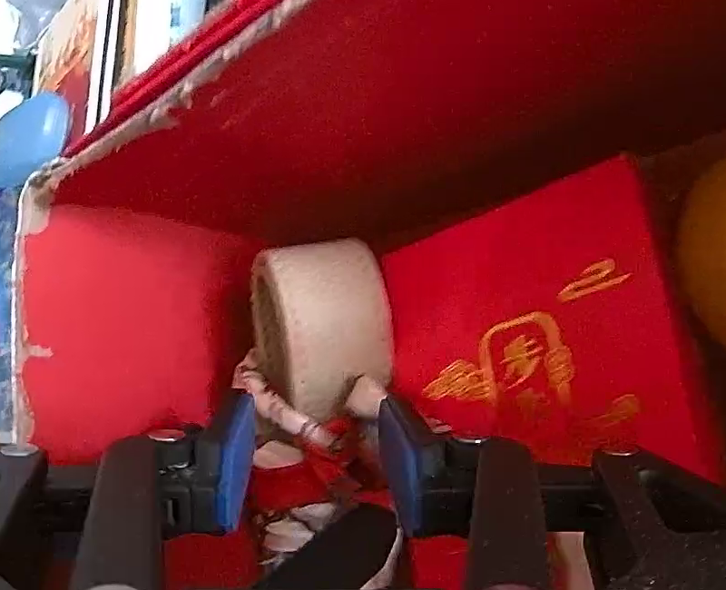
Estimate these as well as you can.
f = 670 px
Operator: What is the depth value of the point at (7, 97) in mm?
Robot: 607 millimeters.
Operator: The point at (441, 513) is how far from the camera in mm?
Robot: 98 millimeters.
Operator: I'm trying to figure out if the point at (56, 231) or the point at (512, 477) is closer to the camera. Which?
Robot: The point at (512, 477).
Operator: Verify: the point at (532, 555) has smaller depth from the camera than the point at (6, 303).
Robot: Yes.
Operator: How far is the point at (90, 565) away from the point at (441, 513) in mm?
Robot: 53 millimeters.
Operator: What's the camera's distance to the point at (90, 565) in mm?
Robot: 62 millimeters.
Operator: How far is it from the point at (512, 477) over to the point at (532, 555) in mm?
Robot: 20 millimeters.
